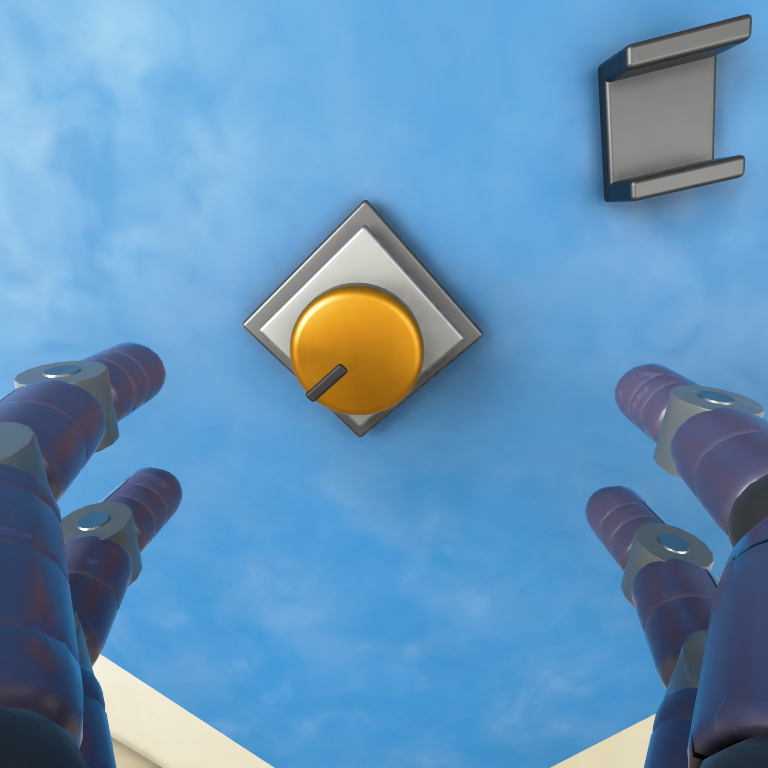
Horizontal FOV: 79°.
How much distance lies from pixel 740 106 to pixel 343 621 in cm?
32.7

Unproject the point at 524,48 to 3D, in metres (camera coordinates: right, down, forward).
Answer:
(0.055, -0.132, 0.181)

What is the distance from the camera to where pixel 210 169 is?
0.198 meters

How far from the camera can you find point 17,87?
18.9 centimetres

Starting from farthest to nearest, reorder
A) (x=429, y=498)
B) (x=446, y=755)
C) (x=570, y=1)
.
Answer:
1. (x=446, y=755)
2. (x=429, y=498)
3. (x=570, y=1)

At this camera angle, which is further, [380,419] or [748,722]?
[380,419]

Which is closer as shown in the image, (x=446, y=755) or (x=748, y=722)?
(x=748, y=722)

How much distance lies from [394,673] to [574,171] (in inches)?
12.19

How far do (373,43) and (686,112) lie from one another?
126mm

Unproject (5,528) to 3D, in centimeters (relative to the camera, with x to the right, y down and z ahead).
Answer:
(-4.9, 1.9, 6.0)

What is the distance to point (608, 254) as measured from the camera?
8.19 inches

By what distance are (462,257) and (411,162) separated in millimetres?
46

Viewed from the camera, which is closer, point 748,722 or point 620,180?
point 748,722

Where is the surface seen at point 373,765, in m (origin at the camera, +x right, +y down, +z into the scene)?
(-0.008, 0.279, 0.338)

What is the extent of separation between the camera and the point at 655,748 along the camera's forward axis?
0.084 metres

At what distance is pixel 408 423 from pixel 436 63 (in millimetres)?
158

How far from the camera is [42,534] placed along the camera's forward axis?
6.4 centimetres

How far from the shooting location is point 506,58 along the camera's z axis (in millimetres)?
182

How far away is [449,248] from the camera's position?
208 mm

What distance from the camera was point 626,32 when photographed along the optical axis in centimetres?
17.9

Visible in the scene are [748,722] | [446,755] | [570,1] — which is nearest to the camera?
[748,722]

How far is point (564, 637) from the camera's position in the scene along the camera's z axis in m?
0.290

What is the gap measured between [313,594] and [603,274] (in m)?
0.239
